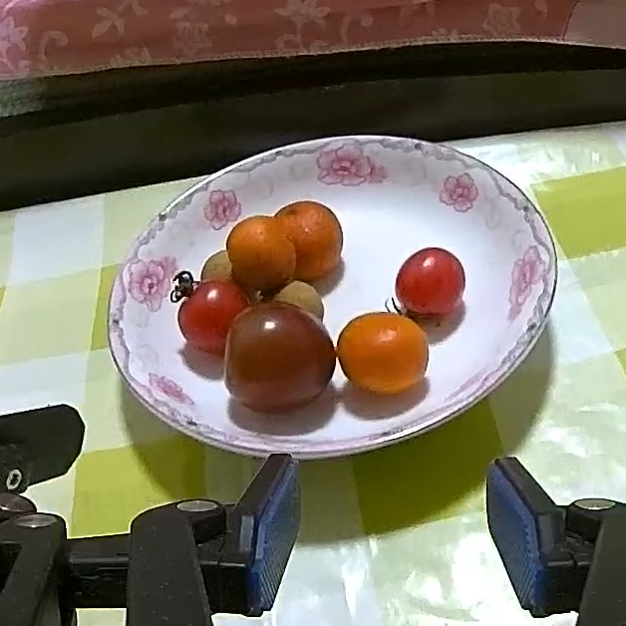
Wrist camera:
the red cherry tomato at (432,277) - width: 27 mm
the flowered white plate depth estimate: 352 mm
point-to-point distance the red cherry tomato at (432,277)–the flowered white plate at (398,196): 72 mm
